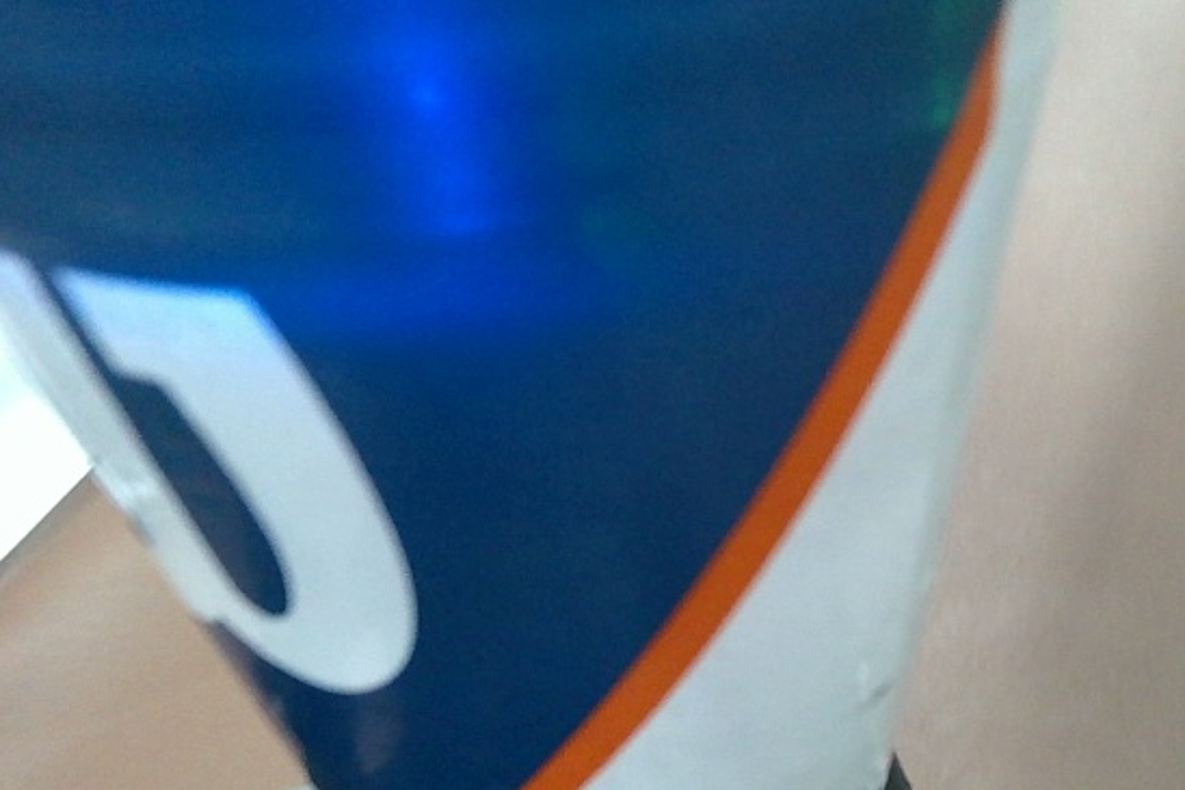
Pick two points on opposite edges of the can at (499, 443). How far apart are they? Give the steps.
Real size ≈ 6.6 cm
Opposite edges: (85, 443), (959, 443)
Apparent size = 959 - 85 = 874 px
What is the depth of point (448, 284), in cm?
4.9
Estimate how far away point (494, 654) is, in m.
0.064
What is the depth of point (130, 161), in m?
0.046
